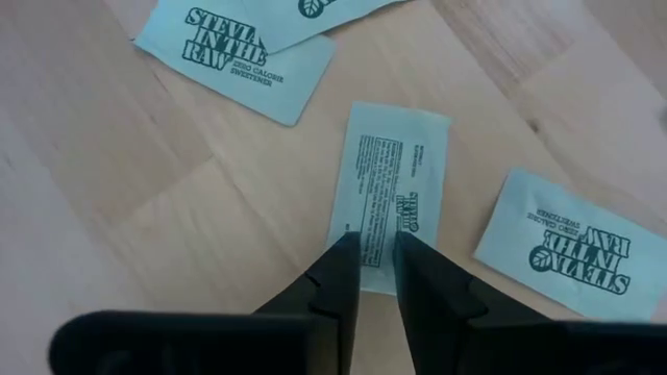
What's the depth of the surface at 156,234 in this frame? 4.0 in.
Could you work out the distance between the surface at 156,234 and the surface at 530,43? 5.3 in.
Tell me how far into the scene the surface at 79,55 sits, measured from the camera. 4.1 in.
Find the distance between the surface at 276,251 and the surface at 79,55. 3.4 in.
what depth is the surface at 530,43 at 4.3 in.
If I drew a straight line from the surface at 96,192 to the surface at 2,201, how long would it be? 1.1 in.
